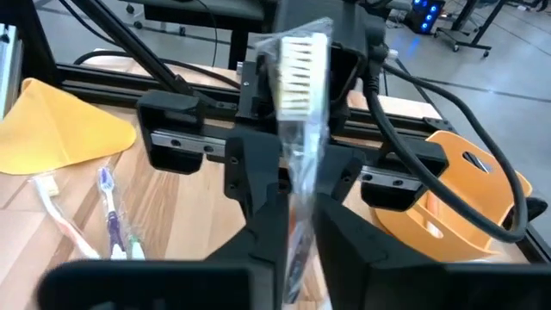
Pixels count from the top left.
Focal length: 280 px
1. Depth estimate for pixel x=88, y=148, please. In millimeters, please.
The depth is 358 mm.
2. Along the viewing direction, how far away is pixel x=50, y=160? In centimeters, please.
Maybe 34 cm.
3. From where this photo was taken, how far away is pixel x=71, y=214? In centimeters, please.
It's about 31 cm away.
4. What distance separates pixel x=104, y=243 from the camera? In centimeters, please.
Looks like 29 cm.
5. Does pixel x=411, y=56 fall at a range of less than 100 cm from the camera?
No
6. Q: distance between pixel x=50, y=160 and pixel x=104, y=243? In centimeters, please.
Looks like 14 cm.
